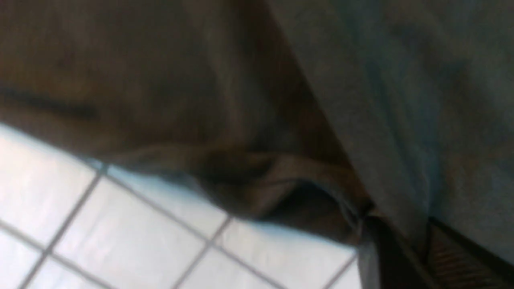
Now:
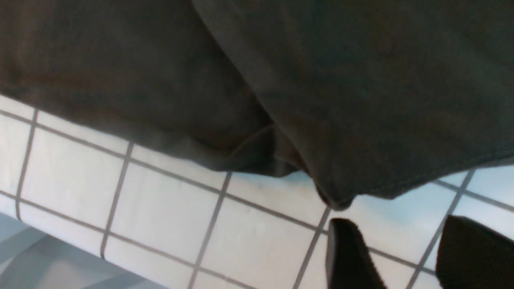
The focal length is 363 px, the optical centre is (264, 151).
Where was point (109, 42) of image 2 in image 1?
[60, 121]
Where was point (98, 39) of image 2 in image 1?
[47, 113]
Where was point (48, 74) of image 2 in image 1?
out of view
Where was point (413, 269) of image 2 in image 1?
out of view
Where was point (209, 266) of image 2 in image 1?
out of view
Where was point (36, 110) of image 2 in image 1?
out of view
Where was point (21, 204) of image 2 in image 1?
out of view
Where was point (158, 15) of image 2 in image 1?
[134, 111]
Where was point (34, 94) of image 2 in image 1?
out of view
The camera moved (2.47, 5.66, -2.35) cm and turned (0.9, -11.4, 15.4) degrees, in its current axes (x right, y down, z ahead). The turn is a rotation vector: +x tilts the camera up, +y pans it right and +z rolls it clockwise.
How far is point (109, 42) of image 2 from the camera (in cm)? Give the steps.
In image 1: (60, 121)
Lens distortion: small
With the camera's turn undone = (60, 121) rotated by (-0.9, 11.4, -15.4) degrees = (146, 170)
Disparity in y = 170 - 42 = 128 px
Pixels from centre = 170 - 151 = 19 px
Depth = (focal length * move down - pixels from centre * move ahead) / disparity = (363 * 5.66 - 19 * (-2.35)) / 128 = (2054.58 - (-44.65)) / 128 = 2099.23 / 128 = 16.4 cm
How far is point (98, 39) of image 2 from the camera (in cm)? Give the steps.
In image 1: (47, 113)
Lens distortion: small
With the camera's turn undone = (47, 113) rotated by (-0.9, 11.4, -15.4) degrees = (134, 166)
Disparity in y = 166 - 39 = 127 px
Pixels from centre = 166 - 151 = 15 px
Depth = (focal length * move down - pixels from centre * move ahead) / disparity = (363 * 5.66 - 15 * (-2.35)) / 127 = (2054.58 - (-35.25)) / 127 = 2089.83 / 127 = 16.5 cm
